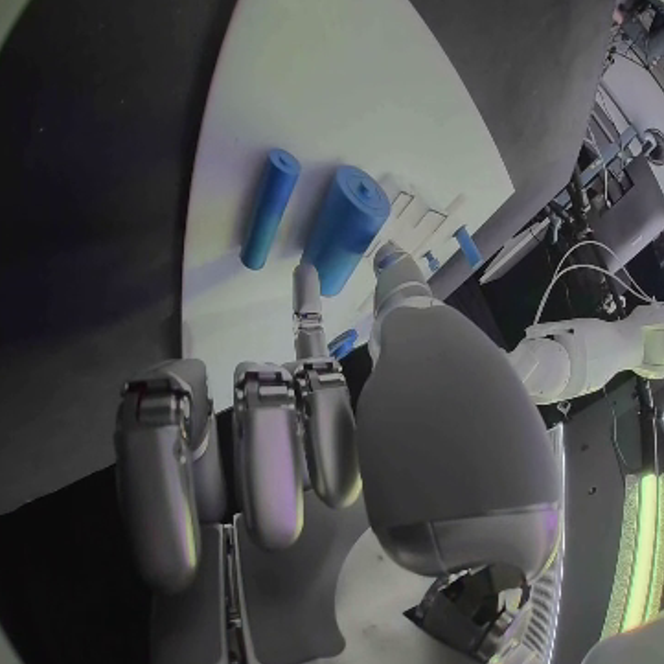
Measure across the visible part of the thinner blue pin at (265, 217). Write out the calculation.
Actual span ≈ 4.8 cm
Opposite edges: (249, 267), (287, 153)
Span in the image = √((287 − 249)² + (267 − 153)²) = 120 px
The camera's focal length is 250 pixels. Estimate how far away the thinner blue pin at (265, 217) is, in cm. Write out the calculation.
Distance = focal length × actual span / span in the image = 250 × 4.8 / 120 = 10.0 cm
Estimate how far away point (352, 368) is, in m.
0.62
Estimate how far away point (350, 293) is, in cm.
25.8
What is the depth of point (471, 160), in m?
0.17
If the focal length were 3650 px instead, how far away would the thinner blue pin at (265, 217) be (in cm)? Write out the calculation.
Distance = focal length × actual span / span in the image = 3650 × 4.8 / 120 = 146.0 cm
